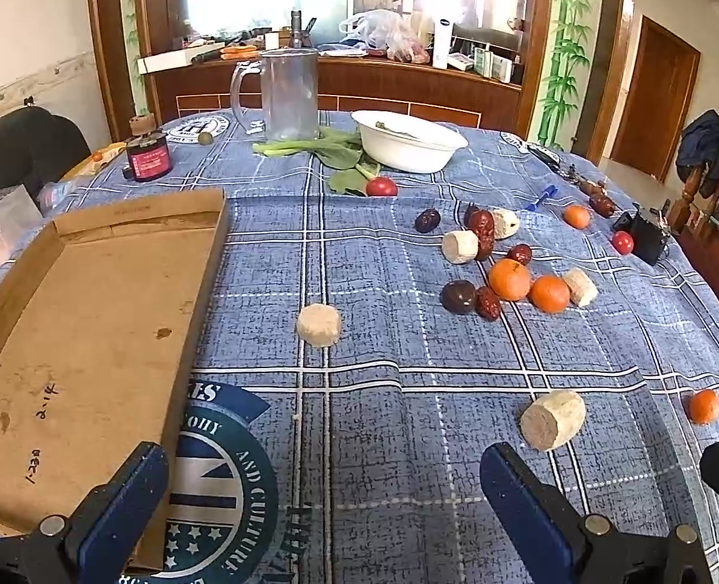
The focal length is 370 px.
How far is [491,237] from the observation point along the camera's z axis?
0.315m

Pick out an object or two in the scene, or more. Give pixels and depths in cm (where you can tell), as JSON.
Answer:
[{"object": "empty cardboard tray", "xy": [85, 338], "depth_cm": 21.6}, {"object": "dark plum", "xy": [458, 296], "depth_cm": 26.3}, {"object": "red jar", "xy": [148, 156], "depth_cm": 40.2}, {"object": "white bowl", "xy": [409, 142], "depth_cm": 39.9}, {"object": "glass jug", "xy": [288, 93]}]

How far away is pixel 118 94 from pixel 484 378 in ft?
5.282

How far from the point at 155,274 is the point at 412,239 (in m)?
0.229

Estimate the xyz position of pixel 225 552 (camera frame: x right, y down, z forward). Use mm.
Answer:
(-61, 121, 133)

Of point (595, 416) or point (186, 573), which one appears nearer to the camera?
point (186, 573)

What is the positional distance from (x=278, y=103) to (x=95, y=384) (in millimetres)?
416

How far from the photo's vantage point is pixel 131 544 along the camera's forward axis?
0.205 ft

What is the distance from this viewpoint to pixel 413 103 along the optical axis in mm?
928

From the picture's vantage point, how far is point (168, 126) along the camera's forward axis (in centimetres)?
59.2

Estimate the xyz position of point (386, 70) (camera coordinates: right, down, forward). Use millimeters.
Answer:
(85, -602, 871)

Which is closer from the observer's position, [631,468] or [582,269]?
[631,468]

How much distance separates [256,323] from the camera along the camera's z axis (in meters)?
0.246

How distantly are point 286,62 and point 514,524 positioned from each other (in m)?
0.511

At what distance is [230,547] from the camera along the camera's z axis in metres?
0.135

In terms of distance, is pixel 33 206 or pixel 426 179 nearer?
pixel 426 179

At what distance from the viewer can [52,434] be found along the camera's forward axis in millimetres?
157

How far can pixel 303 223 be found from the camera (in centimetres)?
34.6
